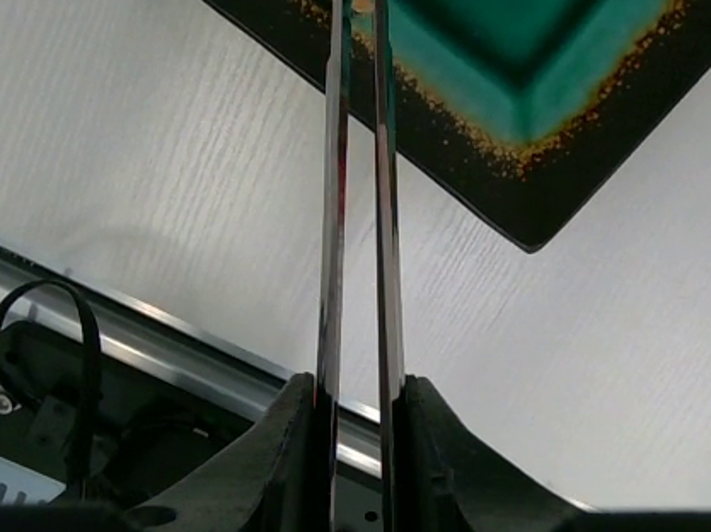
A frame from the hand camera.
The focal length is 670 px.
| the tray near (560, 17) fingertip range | 0.167 m |
